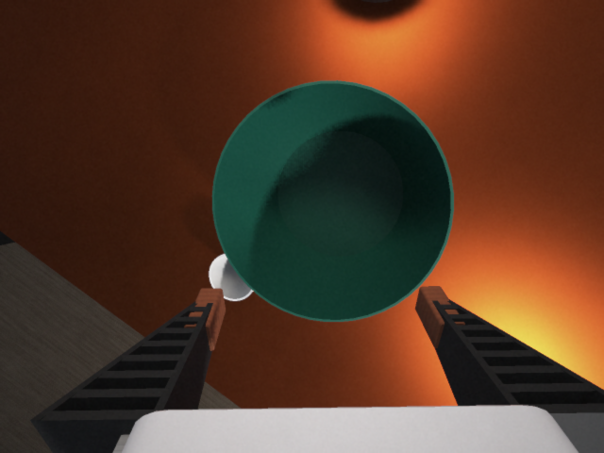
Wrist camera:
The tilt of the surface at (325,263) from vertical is 20°.
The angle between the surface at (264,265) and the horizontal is 85°.
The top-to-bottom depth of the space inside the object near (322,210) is 11.2 centimetres.
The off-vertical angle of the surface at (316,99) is 5°.
